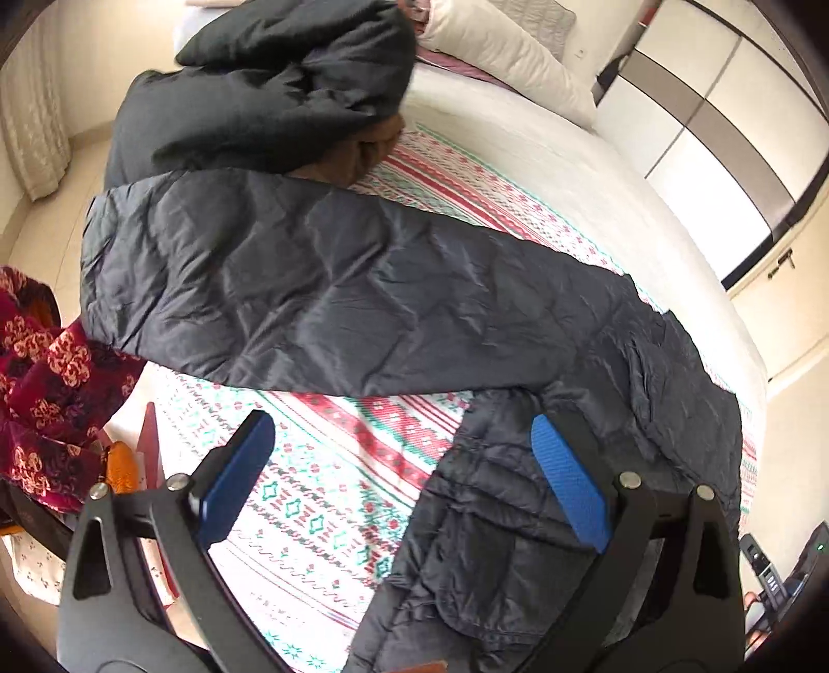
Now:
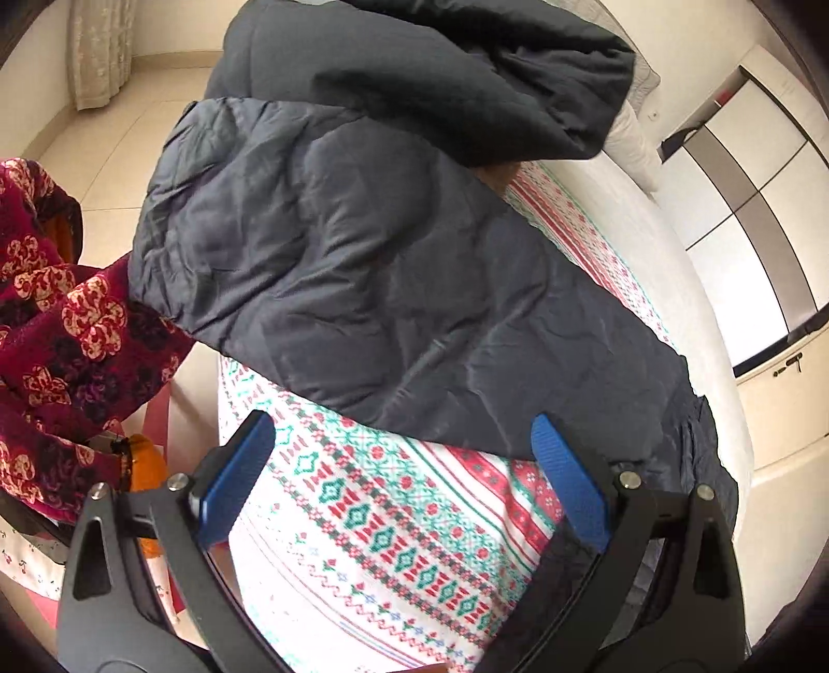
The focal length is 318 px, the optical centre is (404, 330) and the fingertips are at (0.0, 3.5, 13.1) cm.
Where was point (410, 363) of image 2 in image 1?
[250, 333]
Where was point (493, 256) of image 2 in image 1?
[315, 235]
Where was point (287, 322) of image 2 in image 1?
[165, 326]
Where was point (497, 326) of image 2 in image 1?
[330, 289]
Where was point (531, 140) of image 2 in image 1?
[320, 130]
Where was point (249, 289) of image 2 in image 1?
[143, 311]
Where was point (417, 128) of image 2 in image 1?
[233, 160]
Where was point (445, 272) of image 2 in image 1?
[267, 260]
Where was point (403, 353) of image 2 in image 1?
[244, 327]
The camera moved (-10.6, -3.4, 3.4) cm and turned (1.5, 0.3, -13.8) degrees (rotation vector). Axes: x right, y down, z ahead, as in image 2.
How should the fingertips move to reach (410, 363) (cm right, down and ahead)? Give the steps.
Same point in image 1: (250, 333)
Lens distortion: too large to triangulate
Depth ≈ 16.1 cm
Right of the camera = (x - centre x) · depth / focal length = (410 - 404) · 16.1 / 318 = 0.3 cm
Down from the camera = (y - centre y) · depth / focal length = (363 - 330) · 16.1 / 318 = 1.7 cm
From the fingertips = (right, down, depth) - fingertips = (0.3, 1.7, 16.1) - (0.0, 3.5, 13.1) = (0.3, -1.8, 3.0) cm
Between the fingers? no
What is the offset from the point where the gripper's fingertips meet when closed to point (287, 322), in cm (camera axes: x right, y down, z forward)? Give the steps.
Same point in image 1: (165, 326)
Lens distortion: too large to triangulate
Depth ≈ 13.6 cm
Right of the camera ≈ -5.3 cm
Down from the camera ≈ -0.4 cm
From the fingertips = (right, down, depth) - fingertips = (-5.3, -0.4, 13.6) - (0.0, 3.5, 13.1) = (-5.3, -3.9, 0.5) cm
Between the fingers? no
